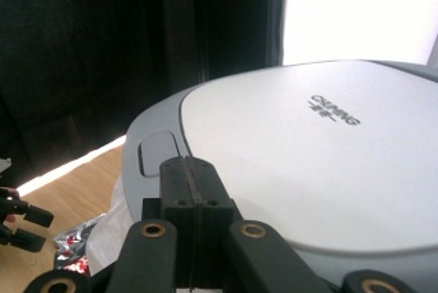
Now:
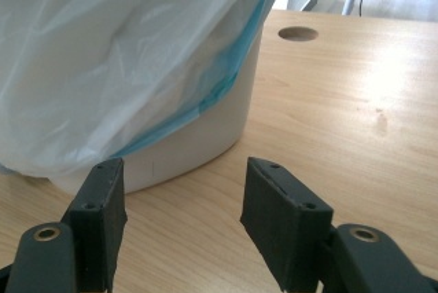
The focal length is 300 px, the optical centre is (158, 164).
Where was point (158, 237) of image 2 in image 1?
out of view
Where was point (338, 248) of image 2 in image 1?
on the gripper
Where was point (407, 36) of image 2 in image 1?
out of view
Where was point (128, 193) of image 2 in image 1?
out of view
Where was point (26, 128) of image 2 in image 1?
out of view
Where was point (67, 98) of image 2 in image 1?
out of view
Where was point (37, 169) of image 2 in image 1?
out of view
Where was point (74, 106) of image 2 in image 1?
out of view
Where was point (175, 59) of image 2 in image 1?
out of view
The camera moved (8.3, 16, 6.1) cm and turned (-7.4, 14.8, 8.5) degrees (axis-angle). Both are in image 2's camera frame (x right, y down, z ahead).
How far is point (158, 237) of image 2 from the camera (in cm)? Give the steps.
In image 1: out of view, so can't triangulate
Depth: about 19.5 cm
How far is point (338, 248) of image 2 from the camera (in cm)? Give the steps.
In image 1: it moves with the camera, so can't triangulate
Depth: about 6.5 cm
